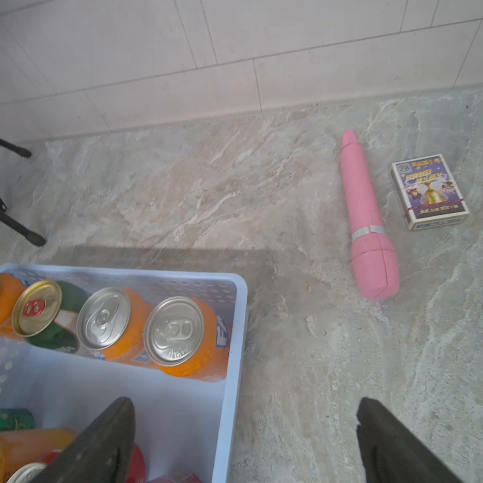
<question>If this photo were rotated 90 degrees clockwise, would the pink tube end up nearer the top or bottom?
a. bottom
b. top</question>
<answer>a</answer>
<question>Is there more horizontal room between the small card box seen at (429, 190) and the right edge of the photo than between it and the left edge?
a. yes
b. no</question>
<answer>b</answer>
